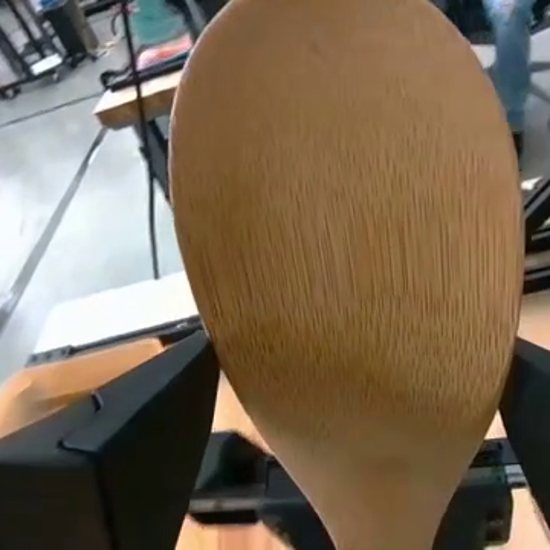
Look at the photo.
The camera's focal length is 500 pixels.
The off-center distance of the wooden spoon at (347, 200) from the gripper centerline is 4mm left.
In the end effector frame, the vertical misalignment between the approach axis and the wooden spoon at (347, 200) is 39mm up.
